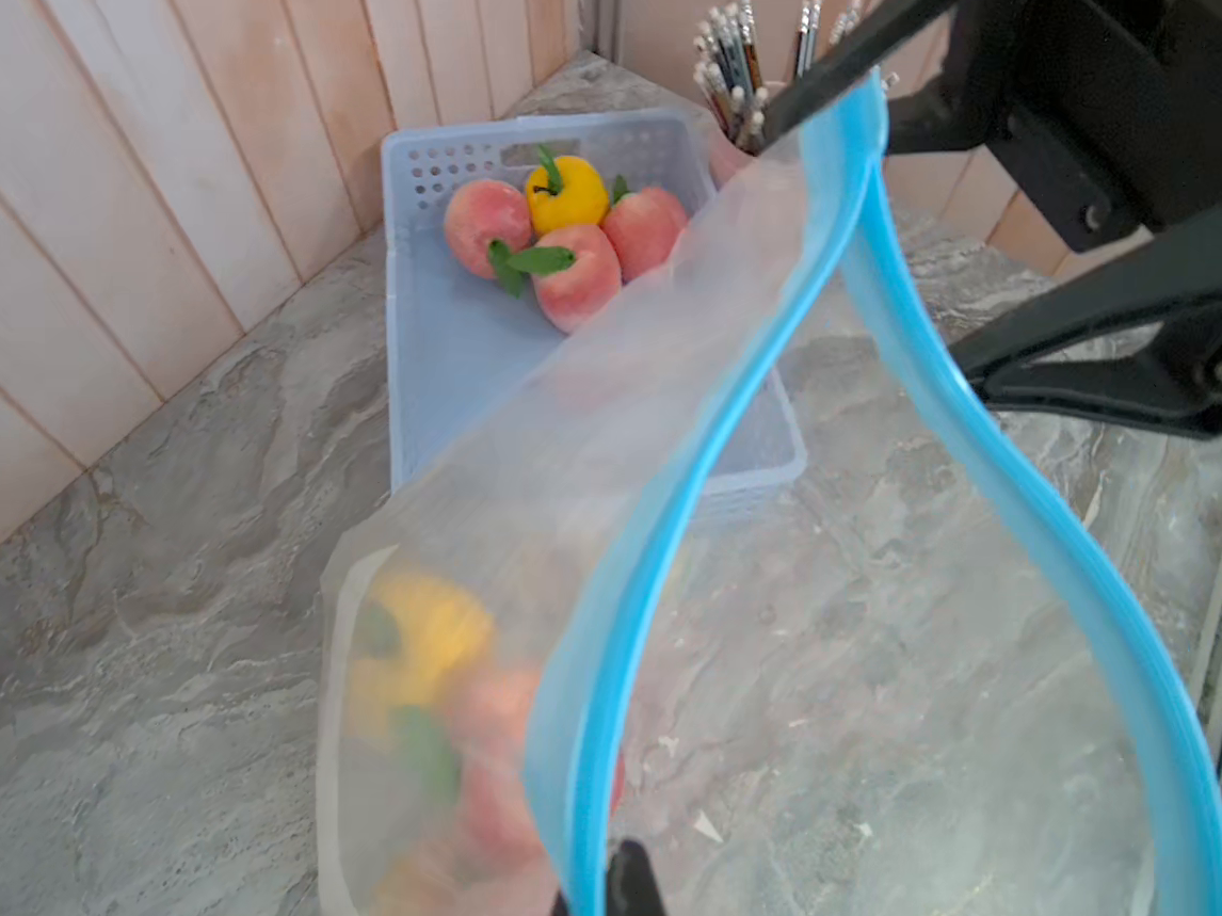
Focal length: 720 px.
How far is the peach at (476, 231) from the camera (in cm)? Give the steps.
Real size: about 6.9 cm
Endpoints: (453, 254), (520, 191)
Size in the image = sqrt((520 - 453)^2 + (254 - 191)^2) = 92 px
Distance = focal length * real size / size in the image = 720 * 6.9 / 92 = 54.0 cm
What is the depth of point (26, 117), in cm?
37.9
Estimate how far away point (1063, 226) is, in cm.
20.6
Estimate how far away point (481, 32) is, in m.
0.62
